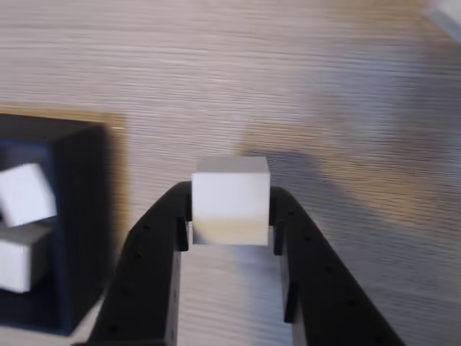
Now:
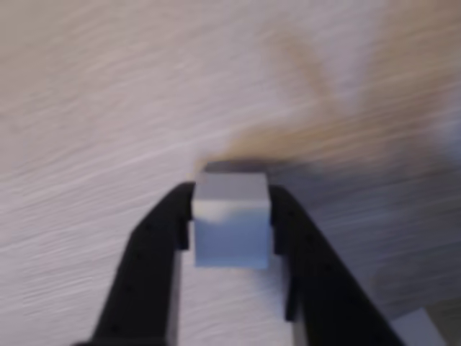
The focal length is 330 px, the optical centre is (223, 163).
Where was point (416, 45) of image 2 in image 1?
out of view
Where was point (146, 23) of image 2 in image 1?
out of view
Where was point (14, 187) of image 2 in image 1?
[222, 11]
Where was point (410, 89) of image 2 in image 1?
out of view
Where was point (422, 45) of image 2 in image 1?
out of view
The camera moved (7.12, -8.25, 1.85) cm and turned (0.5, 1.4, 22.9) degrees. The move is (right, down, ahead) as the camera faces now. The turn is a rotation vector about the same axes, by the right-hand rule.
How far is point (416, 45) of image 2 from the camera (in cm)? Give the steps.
Match in image 1: out of view, so can't triangulate
Depth by eye ≈ 10.9 cm
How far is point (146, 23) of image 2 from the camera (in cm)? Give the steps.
Match in image 1: out of view, so can't triangulate
Depth by eye ≈ 11.9 cm
